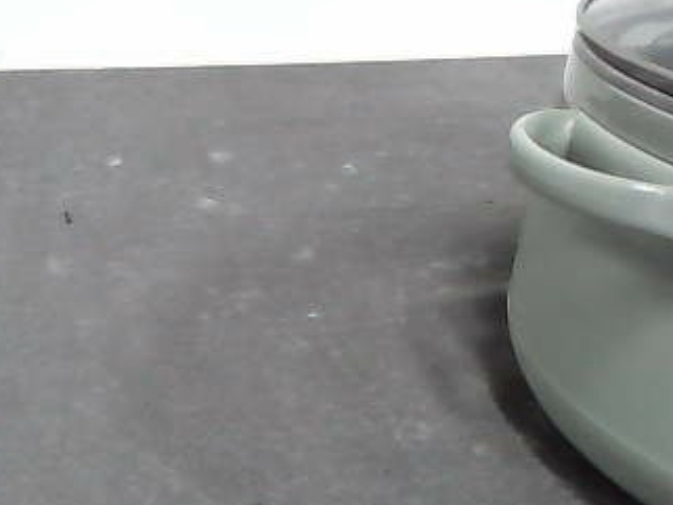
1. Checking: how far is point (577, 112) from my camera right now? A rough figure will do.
30 cm
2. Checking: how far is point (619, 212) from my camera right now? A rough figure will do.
25 cm
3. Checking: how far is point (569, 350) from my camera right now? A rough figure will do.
31 cm
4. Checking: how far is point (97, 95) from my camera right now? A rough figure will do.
69 cm
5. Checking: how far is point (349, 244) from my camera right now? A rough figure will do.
49 cm
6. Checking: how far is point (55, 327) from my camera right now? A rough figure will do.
40 cm
